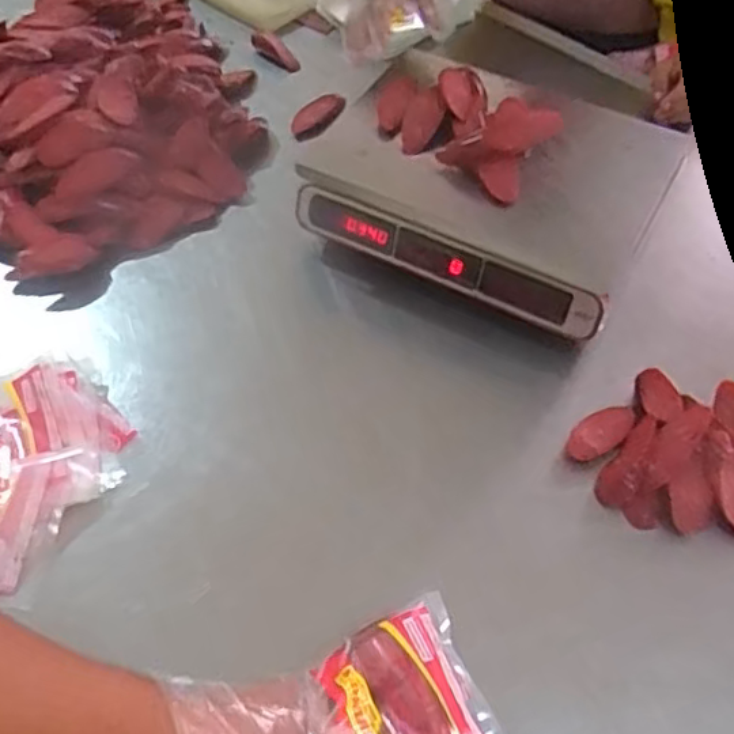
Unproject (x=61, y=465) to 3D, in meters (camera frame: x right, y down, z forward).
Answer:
(-0.270, 0.087, 0.680)

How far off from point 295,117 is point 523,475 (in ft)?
1.897

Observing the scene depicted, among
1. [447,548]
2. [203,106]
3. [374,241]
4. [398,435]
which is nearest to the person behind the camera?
[447,548]

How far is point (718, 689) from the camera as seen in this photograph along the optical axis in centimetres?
58.9

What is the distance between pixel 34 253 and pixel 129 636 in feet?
1.403

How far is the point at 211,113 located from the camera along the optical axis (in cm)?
93.8

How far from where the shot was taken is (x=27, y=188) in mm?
863

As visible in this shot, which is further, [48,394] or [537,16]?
[537,16]

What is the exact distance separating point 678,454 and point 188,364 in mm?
473

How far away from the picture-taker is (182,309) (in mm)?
828

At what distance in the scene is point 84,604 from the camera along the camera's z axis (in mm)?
628

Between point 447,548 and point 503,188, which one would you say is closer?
point 447,548

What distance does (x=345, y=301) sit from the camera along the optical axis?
84.9 cm

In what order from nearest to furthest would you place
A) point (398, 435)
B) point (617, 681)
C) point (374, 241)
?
point (617, 681)
point (398, 435)
point (374, 241)

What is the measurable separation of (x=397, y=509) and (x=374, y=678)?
0.178 meters

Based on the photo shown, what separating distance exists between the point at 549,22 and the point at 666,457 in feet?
2.577

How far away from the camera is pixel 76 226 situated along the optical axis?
847 mm

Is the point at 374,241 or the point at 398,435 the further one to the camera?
the point at 374,241

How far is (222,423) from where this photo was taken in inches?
29.11

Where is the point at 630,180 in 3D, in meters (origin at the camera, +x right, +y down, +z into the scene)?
(0.269, -0.191, 0.788)

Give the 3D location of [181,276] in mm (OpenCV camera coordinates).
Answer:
(-207, -101, 858)

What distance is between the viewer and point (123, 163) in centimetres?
87.5

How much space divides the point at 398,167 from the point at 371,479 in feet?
1.080
